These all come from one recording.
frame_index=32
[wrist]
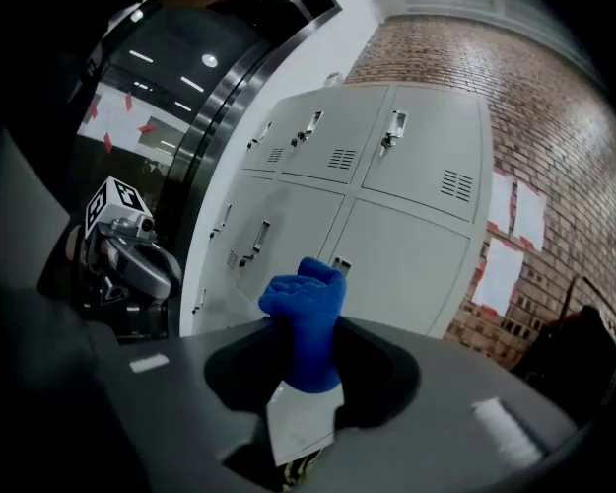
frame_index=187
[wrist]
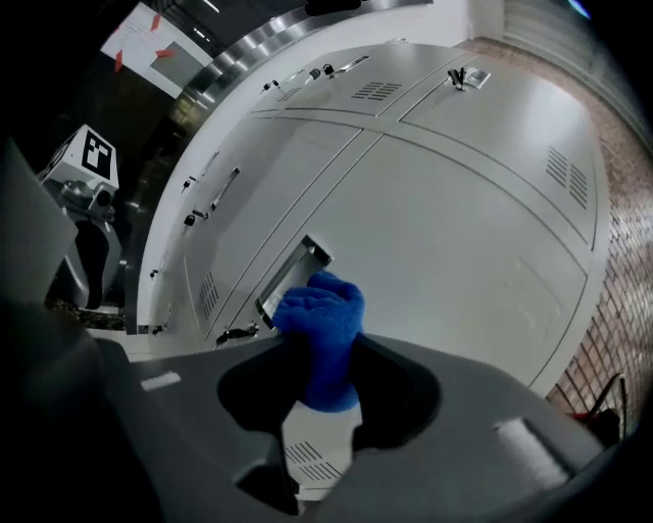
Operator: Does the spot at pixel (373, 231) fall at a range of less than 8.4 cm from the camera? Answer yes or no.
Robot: no
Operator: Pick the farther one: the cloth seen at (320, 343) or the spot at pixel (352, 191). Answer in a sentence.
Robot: The spot at pixel (352, 191) sits farther back.
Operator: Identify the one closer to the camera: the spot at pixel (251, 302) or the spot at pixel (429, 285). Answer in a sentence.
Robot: That would be the spot at pixel (429, 285).
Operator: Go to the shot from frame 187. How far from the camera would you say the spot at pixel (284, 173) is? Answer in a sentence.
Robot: I'd estimate 19.8 cm.
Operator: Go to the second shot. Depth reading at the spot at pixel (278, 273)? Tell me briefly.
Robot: 16.3 cm or so.
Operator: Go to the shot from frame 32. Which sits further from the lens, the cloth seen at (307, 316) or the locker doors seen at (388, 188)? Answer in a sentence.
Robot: The locker doors lie farther out.
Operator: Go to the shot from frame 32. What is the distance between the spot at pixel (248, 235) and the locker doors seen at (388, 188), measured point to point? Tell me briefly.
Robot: Estimated: 47.2 cm.
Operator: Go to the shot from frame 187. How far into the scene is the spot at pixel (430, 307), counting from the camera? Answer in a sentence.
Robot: It's roughly 9.6 cm from the lens.
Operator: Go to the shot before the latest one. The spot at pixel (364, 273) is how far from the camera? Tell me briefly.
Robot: About 30.3 cm.
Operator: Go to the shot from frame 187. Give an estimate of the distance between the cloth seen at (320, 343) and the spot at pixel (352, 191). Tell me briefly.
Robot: Around 13.3 cm, point to point.
